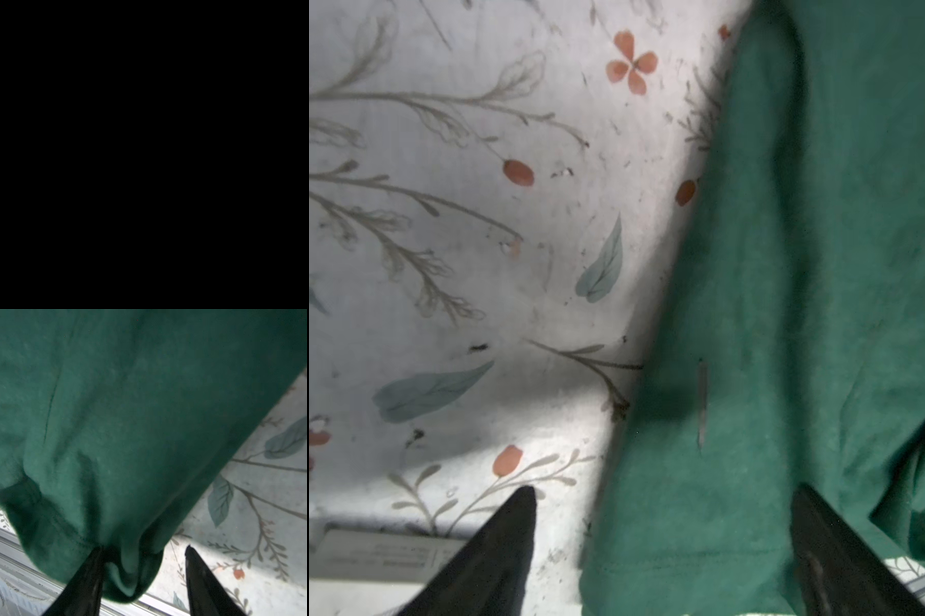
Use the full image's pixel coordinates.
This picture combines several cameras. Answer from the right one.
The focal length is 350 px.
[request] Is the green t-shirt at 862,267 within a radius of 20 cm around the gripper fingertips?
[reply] yep
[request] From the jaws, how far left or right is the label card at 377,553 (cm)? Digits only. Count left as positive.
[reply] 8.4
